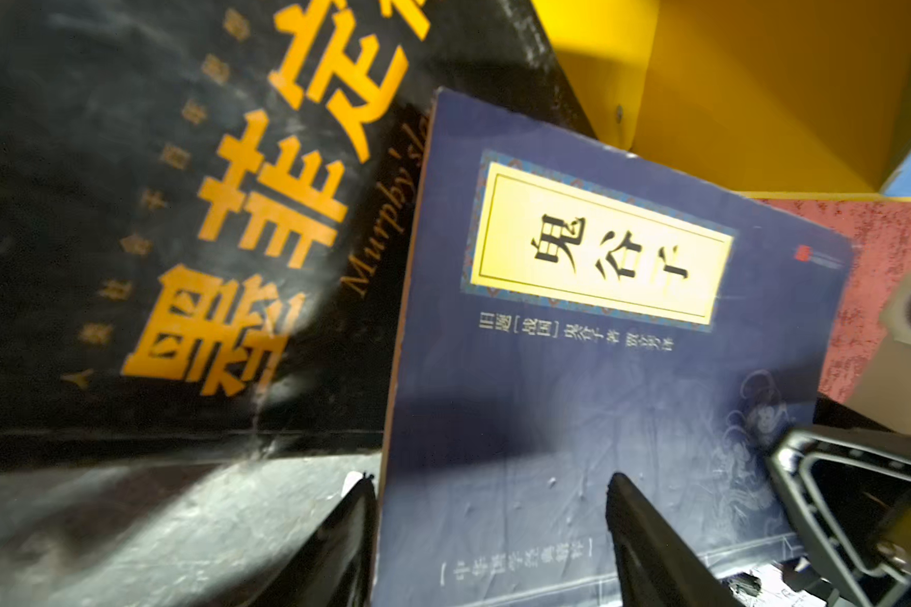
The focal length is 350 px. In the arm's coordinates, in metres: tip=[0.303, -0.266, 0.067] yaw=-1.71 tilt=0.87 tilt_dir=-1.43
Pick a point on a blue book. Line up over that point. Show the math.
Blue book: at (619, 309)
Spot straight below the gripper: (490, 498)
Offset right in the image: about 0.045 m
Offset up in the image: about 0.042 m
Image right, in the arm's axes = (cos(yaw), sin(yaw)) = (cos(-1.71), sin(-1.71)) = (-0.139, -0.990)
Image up, in the arm's axes = (-sin(yaw), cos(yaw)) = (0.990, -0.139)
Move = offset right * image right + offset up * image up = 0.045 * (-0.139, -0.990) + 0.042 * (0.990, -0.139) = (0.035, -0.050) m
New position = tip + move = (0.303, -0.266) + (0.035, -0.050) = (0.338, -0.316) m
Distance to move = sqrt(0.035^2 + (-0.050)^2) = 0.061 m
Already lined up (within 0.02 m)? 0.061 >= 0.02, so no
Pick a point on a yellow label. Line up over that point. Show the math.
Yellow label: at (571, 244)
Spot straight below the gripper: (490, 498)
Offset right in the image: about 0.030 m
Offset up in the image: about 0.061 m
Image right, in the arm's axes = (cos(yaw), sin(yaw)) = (cos(-1.71), sin(-1.71)) = (-0.139, -0.990)
Image up, in the arm's axes = (-sin(yaw), cos(yaw)) = (0.990, -0.139)
Move = offset right * image right + offset up * image up = 0.030 * (-0.139, -0.990) + 0.061 * (0.990, -0.139) = (0.056, -0.038) m
New position = tip + move = (0.303, -0.266) + (0.056, -0.038) = (0.359, -0.304) m
Distance to move = sqrt(0.056^2 + (-0.038)^2) = 0.068 m
Already lined up (within 0.02 m)? 0.068 >= 0.02, so no
